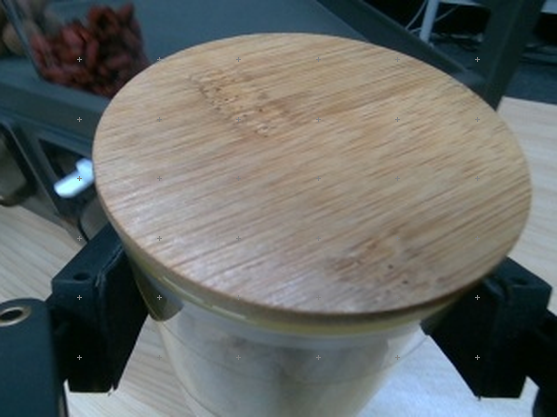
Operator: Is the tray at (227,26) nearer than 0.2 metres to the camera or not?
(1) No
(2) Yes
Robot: 1
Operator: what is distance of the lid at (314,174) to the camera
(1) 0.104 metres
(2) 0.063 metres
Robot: 2
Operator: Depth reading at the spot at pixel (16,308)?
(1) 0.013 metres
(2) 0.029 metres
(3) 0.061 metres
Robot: 3
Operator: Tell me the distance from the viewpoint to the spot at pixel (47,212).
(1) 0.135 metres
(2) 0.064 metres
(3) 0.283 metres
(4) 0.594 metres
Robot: 3
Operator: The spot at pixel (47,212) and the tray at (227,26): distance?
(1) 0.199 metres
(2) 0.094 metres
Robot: 1
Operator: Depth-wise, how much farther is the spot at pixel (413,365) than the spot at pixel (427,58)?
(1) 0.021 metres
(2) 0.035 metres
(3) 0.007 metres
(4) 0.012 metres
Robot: 2
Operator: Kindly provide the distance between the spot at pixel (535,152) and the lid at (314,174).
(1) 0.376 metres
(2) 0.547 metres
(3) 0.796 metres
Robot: 1
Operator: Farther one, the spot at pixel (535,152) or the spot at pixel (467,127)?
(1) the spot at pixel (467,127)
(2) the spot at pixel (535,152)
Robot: 2
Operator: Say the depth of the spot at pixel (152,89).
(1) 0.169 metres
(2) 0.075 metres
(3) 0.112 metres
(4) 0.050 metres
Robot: 2
